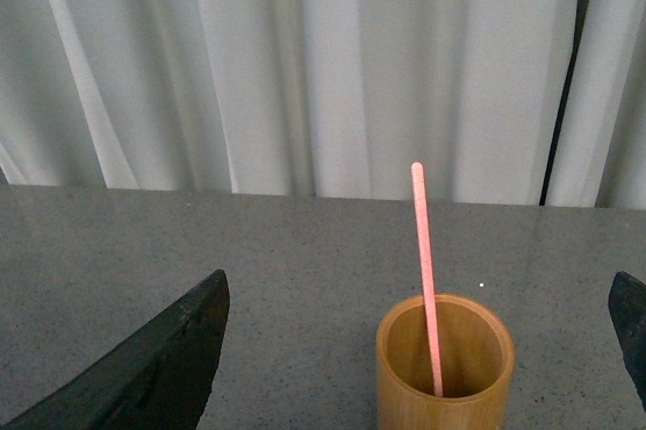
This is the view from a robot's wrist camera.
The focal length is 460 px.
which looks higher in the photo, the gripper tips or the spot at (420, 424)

the gripper tips

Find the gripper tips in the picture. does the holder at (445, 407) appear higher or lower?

lower

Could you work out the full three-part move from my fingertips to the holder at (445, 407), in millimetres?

right 31 mm, down 157 mm, forward 75 mm

